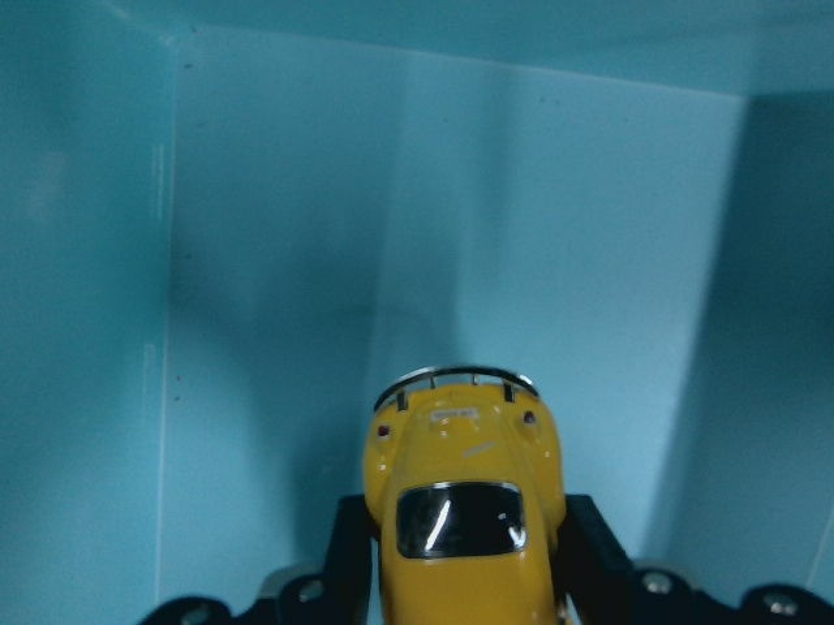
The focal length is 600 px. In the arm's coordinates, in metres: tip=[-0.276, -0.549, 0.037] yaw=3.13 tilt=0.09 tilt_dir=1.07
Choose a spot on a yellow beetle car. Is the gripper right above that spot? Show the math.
Yellow beetle car: at (464, 494)
Where the gripper would land: (462, 474)
Offset right in the picture ≈ -0.001 m
Offset up in the picture ≈ 0.029 m, ignoring height (the point only appears below the landing spot because of the viewpoint)
Picture right, in the arm's axes = (cos(yaw), sin(yaw)) = (cos(3.13), sin(3.13)) = (-1.000, 0.012)
Picture up, in the arm's axes = (-sin(yaw), cos(yaw)) = (-0.012, -1.000)
Move = offset right · picture right + offset up · picture up = -0.001 · (-1.000, 0.012) + 0.029 · (-0.012, -1.000) = (0.001, -0.029) m
Goal = tip + move = (-0.276, -0.549) + (0.001, -0.029) = (-0.275, -0.578) m
Length of the move = √(0.001² + (-0.029)²) = 0.029 m
Lined up (within 0.02 m)? 0.029 ≥ 0.02, so no
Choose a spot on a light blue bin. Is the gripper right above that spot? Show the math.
Light blue bin: at (274, 207)
Where the gripper would land: (462, 474)
Offset right in the picture ≈ -0.054 m
Offset up in the picture ≈ 0.087 m
Picture right, in the arm's axes = (cos(yaw), sin(yaw)) = (cos(3.13), sin(3.13)) = (-1.000, 0.012)
Picture up, in the arm's axes = (-sin(yaw), cos(yaw)) = (-0.012, -1.000)
Move = offset right · picture right + offset up · picture up = -0.054 · (-1.000, 0.012) + 0.087 · (-0.012, -1.000) = (0.053, -0.088) m
Goal = tip + move = (-0.276, -0.549) + (0.053, -0.088) = (-0.223, -0.637) m
Length of the move = √(0.053² + (-0.088)²) = 0.103 m
Lined up (within 0.02 m)? 0.103 ≥ 0.02, so no
